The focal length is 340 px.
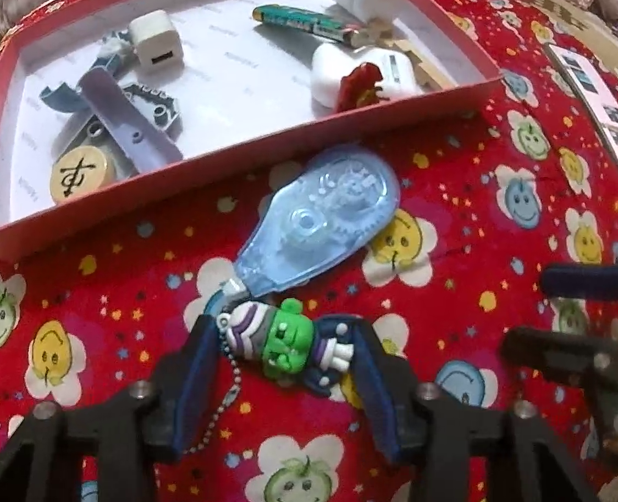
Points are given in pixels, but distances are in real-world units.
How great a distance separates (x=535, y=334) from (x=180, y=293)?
0.471ft

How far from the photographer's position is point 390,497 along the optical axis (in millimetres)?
105

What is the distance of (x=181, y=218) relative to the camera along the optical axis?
13.5 cm

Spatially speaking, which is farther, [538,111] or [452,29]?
[538,111]

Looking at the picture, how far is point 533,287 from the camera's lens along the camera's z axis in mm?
145

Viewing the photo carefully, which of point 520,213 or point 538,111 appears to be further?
point 538,111

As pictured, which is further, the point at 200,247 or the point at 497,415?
the point at 200,247

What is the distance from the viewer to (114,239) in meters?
0.128

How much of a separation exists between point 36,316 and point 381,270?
0.513ft

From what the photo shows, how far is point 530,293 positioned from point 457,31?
158 mm

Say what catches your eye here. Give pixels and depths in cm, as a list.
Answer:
- blue correction tape dispenser (323, 221): 13.0 cm
- green toy keychain (288, 348): 10.8 cm

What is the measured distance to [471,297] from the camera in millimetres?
138

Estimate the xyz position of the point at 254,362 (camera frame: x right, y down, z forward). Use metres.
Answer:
(-0.020, 0.042, 0.121)

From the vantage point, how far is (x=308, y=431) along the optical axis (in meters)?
0.114

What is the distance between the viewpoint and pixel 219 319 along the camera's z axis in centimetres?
11.6

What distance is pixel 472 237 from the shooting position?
14.8cm

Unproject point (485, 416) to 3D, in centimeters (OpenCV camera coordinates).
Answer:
(4.7, 4.3, 7.2)

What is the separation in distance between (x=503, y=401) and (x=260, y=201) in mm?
142
